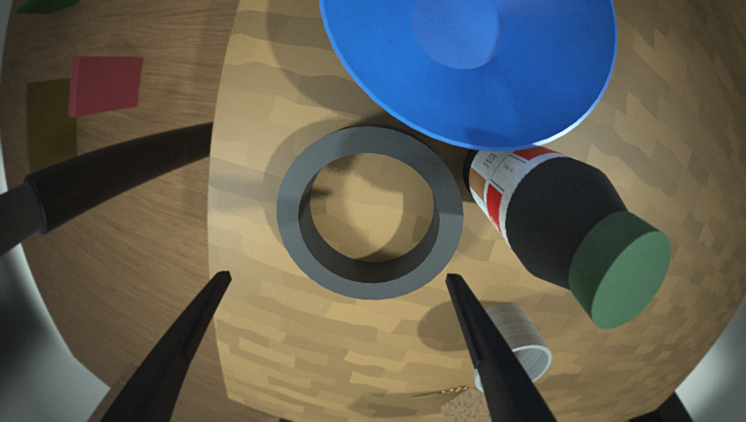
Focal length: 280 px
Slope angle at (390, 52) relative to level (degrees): 53
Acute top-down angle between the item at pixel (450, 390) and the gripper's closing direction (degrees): 20
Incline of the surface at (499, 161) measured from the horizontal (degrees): 90
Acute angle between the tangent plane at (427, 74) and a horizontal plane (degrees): 51
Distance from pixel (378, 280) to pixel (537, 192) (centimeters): 11
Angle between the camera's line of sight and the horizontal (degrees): 68
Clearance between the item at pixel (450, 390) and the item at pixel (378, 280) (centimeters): 15
